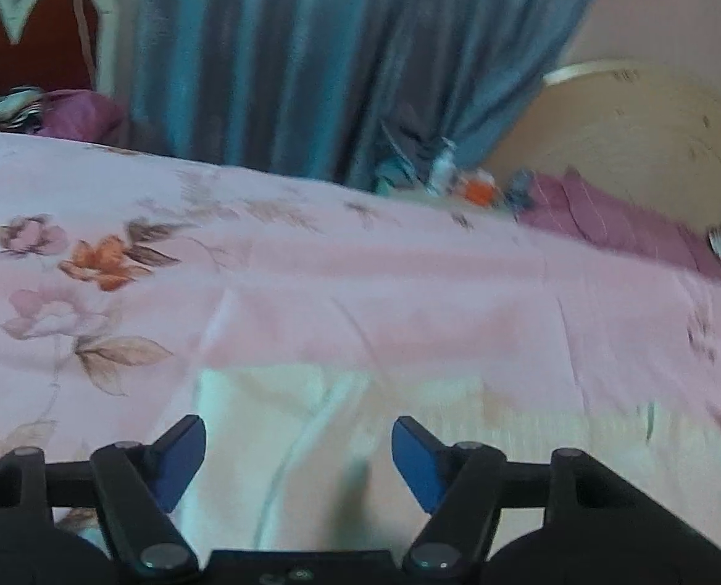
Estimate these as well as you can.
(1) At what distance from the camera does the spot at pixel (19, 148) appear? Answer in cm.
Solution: About 34.0 centimeters from the camera.
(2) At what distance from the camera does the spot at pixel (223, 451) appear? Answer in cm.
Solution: About 18.2 centimeters from the camera.
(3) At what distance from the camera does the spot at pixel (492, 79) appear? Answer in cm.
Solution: About 130.9 centimeters from the camera.
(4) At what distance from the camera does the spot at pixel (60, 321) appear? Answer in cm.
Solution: About 20.5 centimeters from the camera.
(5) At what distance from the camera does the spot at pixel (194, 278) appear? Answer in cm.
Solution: About 25.7 centimeters from the camera.
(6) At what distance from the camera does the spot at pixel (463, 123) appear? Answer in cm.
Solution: About 138.7 centimeters from the camera.
